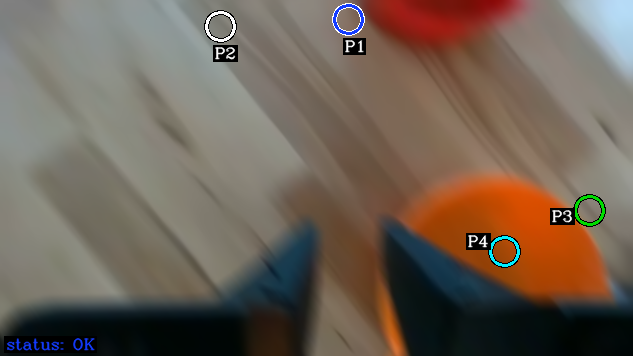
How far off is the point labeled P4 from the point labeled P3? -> About 75 millimeters.
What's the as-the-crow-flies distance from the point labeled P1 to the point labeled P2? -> About 85 millimeters.
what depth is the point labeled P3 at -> About 212 millimeters.
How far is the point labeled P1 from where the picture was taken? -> About 214 millimeters.
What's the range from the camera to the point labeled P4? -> About 193 millimeters.
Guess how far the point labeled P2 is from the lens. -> About 206 millimeters.
